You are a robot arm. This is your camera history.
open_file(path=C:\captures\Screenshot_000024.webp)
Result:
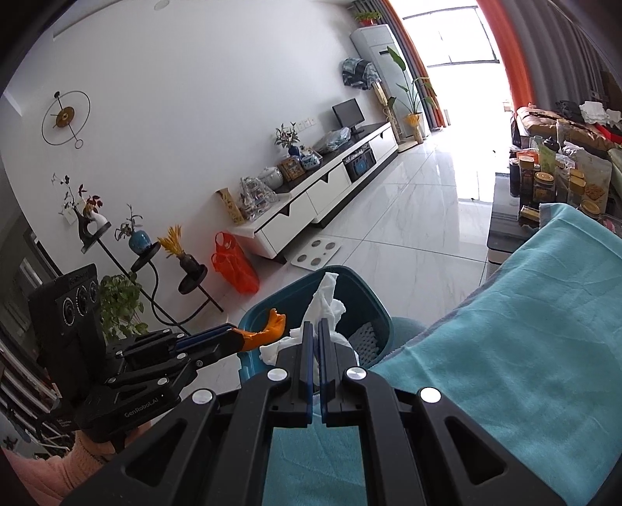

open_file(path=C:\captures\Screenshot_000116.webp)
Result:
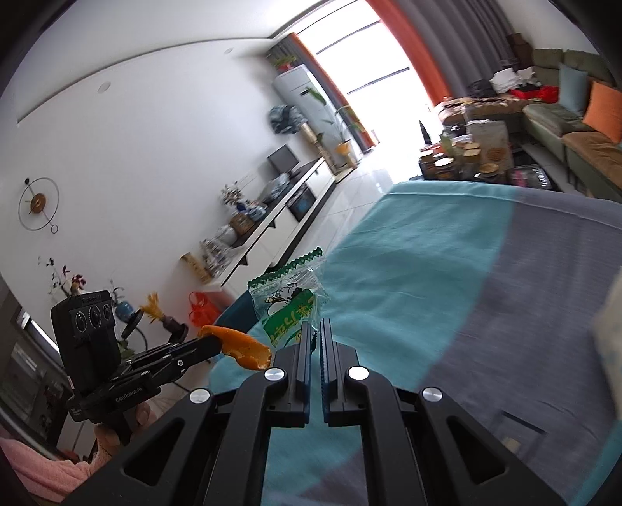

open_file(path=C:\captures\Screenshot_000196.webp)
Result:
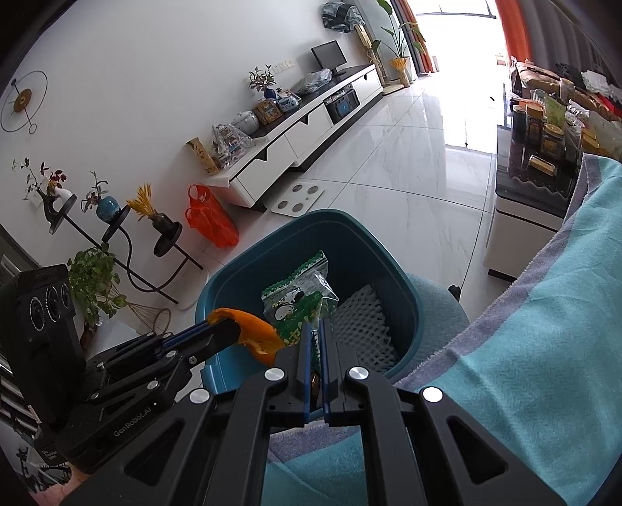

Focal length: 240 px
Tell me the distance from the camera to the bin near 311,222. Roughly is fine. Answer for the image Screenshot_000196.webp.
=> 0.3 meters
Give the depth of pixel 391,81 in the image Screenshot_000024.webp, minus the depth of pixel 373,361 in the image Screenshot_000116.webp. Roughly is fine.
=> 1.8 meters
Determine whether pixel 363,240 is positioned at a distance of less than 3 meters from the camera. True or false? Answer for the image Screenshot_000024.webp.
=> true
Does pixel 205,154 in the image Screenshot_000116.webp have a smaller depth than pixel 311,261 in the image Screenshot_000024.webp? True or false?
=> false
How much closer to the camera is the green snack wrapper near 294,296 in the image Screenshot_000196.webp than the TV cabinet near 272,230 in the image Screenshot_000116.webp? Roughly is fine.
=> 1.7 meters
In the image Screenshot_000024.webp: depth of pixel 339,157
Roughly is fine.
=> 1.7 meters
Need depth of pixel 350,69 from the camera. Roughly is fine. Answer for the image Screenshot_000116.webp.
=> 2.4 meters
